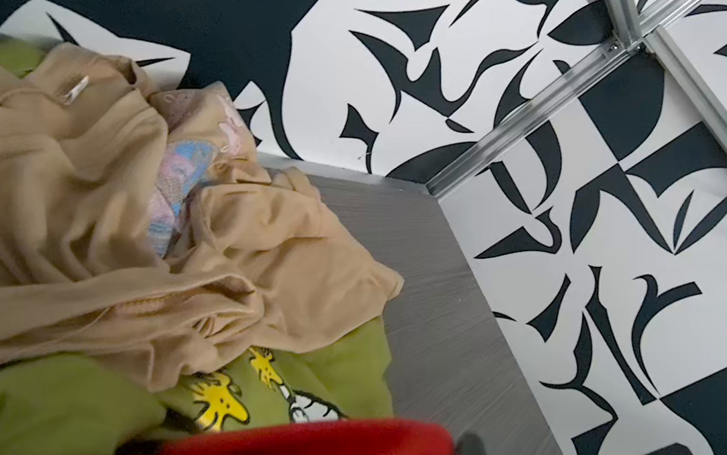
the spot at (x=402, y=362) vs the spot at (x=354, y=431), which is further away Probably the spot at (x=402, y=362).
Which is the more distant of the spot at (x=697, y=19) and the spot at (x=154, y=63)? The more distant is the spot at (x=697, y=19).
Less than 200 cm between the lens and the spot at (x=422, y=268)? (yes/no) yes
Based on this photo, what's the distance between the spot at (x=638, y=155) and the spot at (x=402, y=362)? 49.6 cm
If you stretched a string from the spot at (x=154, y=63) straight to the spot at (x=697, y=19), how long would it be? I get 74.6 cm.
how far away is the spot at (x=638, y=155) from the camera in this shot About 68.3 cm from the camera.
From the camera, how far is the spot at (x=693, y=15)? About 63.4 cm.
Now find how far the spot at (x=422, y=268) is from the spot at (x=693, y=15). They're about 56.5 cm apart.
